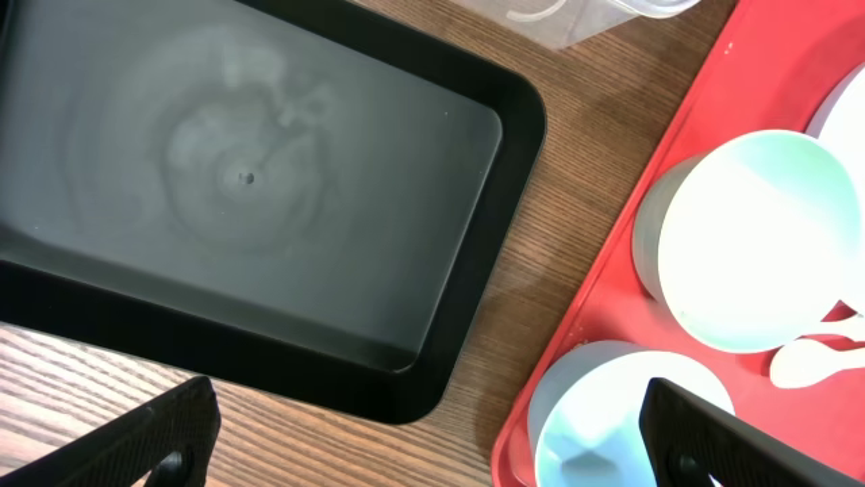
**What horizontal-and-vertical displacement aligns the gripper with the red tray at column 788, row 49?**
right 21.5 centimeters, up 6.3 centimeters

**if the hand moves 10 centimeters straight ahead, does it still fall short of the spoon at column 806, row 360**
yes

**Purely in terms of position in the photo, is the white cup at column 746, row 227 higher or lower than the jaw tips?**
higher

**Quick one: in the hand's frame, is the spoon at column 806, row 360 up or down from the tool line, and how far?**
down 12.7 centimeters

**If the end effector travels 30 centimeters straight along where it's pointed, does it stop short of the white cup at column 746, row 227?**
no

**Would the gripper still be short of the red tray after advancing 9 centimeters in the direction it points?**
yes

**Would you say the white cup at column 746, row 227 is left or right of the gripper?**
right

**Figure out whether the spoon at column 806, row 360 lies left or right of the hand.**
right

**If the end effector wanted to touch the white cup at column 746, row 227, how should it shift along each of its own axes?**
right 19.7 centimeters, down 3.9 centimeters, forward 18.0 centimeters

